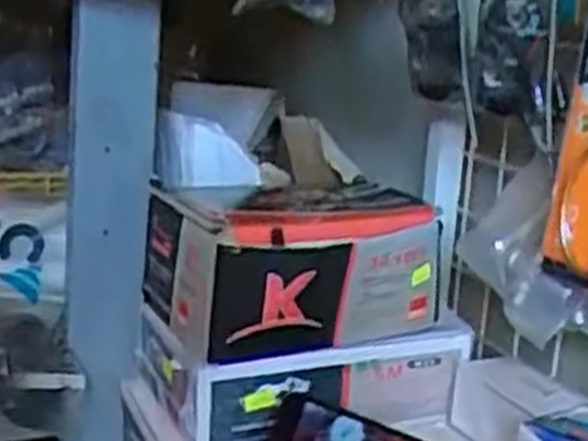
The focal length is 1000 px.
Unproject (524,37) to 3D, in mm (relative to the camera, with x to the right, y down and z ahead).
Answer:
(158, -127, 677)

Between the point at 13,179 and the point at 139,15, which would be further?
the point at 13,179

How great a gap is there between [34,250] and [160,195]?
153 millimetres

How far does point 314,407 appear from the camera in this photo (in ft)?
2.275

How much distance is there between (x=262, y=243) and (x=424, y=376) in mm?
180

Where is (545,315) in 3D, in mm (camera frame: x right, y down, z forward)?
(167, 63, 650)

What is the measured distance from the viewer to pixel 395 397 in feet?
2.451

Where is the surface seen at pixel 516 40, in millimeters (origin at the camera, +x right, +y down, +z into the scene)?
(154, -124, 679)

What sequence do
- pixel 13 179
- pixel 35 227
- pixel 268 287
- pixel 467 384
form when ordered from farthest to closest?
pixel 13 179 > pixel 35 227 > pixel 467 384 > pixel 268 287

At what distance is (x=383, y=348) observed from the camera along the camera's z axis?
2.410 ft

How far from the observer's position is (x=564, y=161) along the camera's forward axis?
2.090 ft

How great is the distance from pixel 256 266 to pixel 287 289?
0.088 ft

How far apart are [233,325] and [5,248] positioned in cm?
25.0

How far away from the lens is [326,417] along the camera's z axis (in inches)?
27.06

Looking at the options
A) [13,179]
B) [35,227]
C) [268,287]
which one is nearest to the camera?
[268,287]

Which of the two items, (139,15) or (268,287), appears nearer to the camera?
(268,287)

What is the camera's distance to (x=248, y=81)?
3.830 ft

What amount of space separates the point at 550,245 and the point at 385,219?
0.480 feet

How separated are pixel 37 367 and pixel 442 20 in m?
0.413

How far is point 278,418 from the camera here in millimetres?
711

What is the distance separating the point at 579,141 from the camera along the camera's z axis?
2.052 ft

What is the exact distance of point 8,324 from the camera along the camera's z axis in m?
0.845
